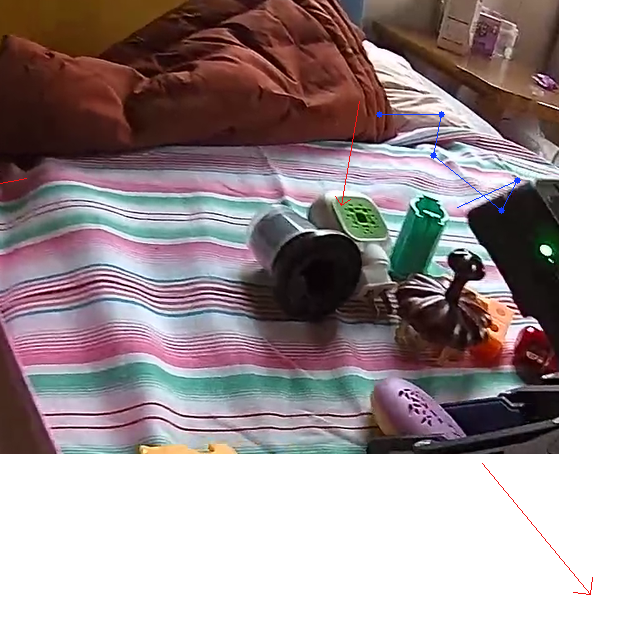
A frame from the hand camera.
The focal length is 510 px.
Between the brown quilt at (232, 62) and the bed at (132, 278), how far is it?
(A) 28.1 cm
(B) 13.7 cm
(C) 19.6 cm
(A) 28.1 cm
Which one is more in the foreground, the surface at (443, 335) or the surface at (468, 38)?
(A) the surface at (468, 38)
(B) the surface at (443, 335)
(B) the surface at (443, 335)
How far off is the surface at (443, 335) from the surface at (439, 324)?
0.7 cm
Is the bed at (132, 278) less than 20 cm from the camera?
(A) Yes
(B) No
(B) No
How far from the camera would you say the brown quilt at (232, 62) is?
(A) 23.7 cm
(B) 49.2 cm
(B) 49.2 cm
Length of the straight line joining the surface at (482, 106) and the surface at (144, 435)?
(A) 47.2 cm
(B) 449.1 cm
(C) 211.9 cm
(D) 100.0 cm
(D) 100.0 cm
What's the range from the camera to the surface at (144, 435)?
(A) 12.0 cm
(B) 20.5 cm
(B) 20.5 cm
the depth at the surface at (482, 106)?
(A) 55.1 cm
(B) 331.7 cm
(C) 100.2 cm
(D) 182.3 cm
(C) 100.2 cm
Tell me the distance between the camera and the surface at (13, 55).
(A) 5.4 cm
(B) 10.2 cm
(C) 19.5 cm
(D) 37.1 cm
(D) 37.1 cm
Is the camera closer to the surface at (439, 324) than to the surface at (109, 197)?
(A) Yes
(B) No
(A) Yes
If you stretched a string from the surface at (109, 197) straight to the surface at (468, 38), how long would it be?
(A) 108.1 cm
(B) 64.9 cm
(A) 108.1 cm
